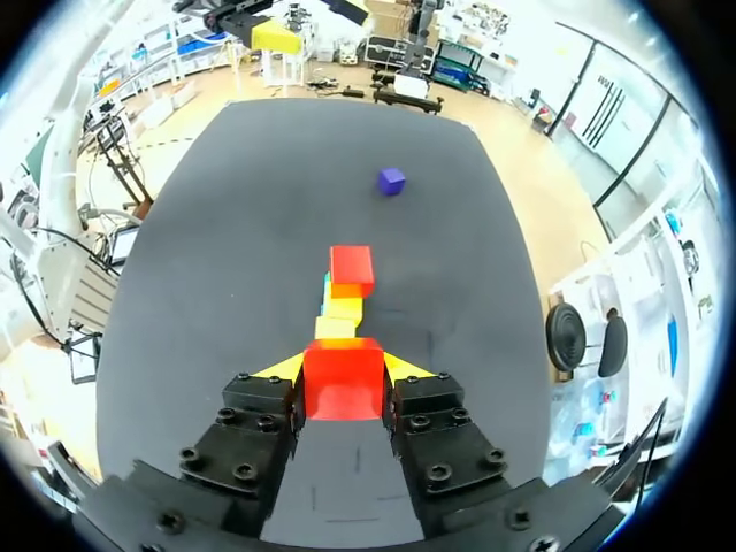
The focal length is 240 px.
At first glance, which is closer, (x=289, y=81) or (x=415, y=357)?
(x=415, y=357)

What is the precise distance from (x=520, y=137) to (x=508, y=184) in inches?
51.45

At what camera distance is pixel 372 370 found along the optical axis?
84mm

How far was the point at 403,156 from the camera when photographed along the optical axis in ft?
1.38

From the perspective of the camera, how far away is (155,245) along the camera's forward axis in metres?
0.29

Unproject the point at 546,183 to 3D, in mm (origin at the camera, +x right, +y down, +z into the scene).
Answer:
(1997, -858, 1771)

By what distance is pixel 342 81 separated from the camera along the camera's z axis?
2334mm

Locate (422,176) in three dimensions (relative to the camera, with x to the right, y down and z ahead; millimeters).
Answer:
(127, -162, 400)

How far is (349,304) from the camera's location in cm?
18.8

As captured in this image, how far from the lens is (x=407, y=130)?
472mm

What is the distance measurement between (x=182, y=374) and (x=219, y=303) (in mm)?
104

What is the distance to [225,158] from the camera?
38.1 cm

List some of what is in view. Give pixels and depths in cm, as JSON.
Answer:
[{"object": "red cube", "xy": [343, 381], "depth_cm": 8.3}]

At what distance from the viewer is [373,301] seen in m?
0.29

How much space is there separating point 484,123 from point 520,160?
0.65 m

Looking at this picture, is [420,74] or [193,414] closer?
[193,414]

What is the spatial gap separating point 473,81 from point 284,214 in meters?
4.11

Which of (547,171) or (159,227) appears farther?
(547,171)
